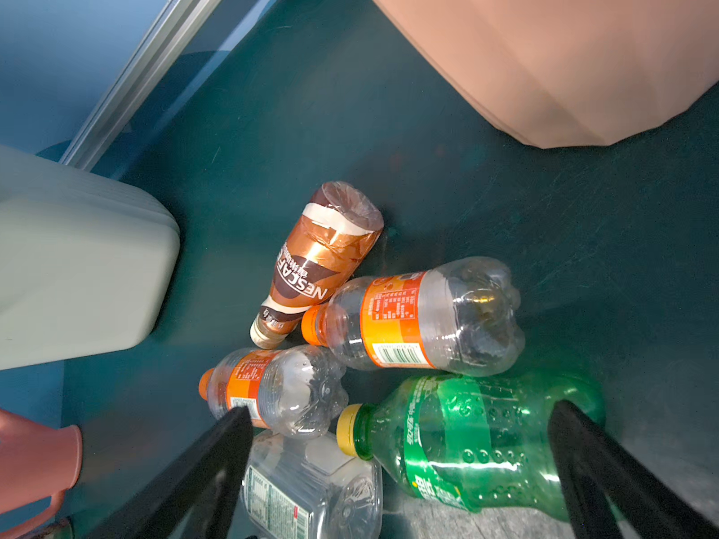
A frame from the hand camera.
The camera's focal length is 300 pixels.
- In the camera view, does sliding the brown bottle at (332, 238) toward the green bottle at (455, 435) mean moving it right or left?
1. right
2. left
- 1
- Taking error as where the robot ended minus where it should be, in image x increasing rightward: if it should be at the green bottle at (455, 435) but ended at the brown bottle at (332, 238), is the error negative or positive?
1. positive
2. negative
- 2
